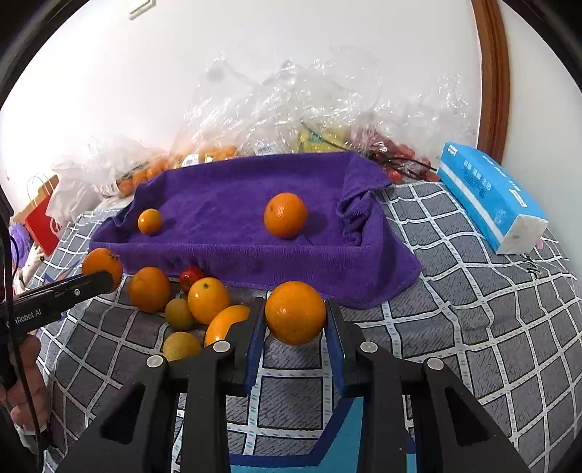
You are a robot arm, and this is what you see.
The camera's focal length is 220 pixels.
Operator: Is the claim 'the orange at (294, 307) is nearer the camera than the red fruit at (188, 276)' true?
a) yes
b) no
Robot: a)
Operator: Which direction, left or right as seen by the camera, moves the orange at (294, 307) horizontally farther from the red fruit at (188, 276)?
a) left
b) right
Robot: b)
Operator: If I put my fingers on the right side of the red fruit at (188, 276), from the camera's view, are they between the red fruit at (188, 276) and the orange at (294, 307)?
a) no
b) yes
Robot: b)
